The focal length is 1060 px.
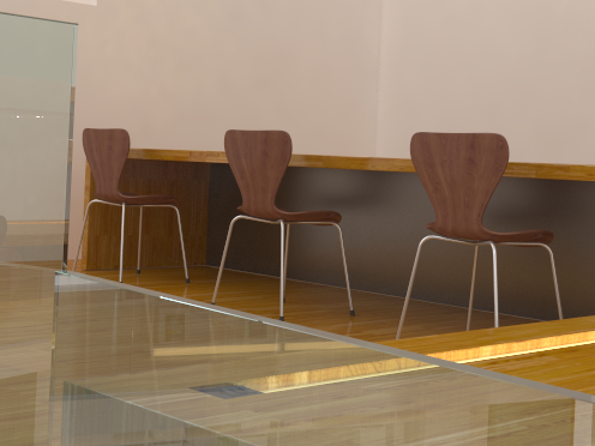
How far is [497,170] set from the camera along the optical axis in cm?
315

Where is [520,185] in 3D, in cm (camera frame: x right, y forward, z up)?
(89, 422, 15)

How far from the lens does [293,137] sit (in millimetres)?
6810

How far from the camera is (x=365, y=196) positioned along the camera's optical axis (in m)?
4.87

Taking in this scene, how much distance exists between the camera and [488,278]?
14.2ft

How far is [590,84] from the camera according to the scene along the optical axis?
6.03 m

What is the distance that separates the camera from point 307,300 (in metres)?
4.50

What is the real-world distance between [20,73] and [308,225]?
3.63 m

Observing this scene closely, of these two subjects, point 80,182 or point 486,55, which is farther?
point 486,55

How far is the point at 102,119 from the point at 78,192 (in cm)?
42

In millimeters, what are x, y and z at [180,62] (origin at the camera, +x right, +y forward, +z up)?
(-680, 6186, 933)

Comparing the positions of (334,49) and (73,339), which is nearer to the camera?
(73,339)

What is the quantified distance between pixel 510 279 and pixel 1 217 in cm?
300

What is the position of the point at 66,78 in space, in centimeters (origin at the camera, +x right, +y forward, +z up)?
(-35, 162, 22)

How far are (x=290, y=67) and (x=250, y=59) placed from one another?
337mm

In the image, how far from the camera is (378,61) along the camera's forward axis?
7.28 meters

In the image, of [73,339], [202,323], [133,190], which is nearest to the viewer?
[202,323]

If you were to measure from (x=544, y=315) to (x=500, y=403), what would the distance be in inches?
131

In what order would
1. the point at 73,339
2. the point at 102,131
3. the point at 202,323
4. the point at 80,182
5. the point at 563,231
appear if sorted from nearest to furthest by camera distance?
the point at 202,323 < the point at 73,339 < the point at 563,231 < the point at 102,131 < the point at 80,182

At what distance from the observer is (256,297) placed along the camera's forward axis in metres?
4.51

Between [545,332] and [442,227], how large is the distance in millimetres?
1059

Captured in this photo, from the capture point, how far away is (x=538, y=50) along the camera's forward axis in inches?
248

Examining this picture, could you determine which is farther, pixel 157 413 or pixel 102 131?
pixel 102 131
